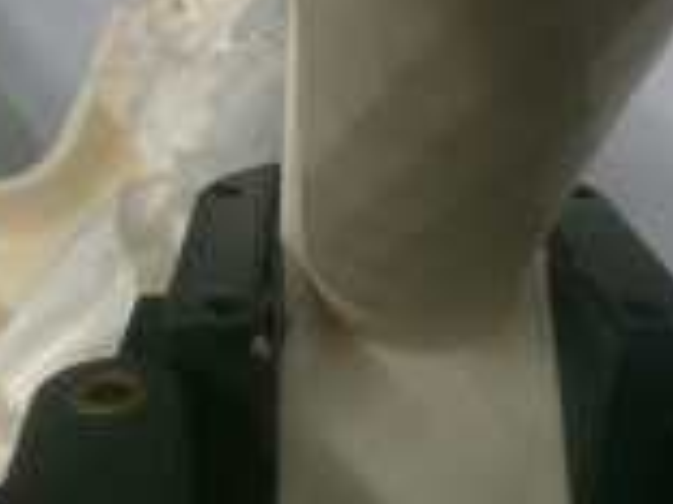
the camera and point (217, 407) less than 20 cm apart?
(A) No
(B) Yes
B
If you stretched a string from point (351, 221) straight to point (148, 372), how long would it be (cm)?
2.1 cm
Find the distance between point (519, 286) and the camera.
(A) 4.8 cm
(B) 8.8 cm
B
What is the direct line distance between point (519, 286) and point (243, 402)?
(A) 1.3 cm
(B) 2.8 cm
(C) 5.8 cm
B
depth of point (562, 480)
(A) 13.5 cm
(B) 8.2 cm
B
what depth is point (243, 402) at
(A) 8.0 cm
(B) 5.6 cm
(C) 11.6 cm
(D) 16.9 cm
A
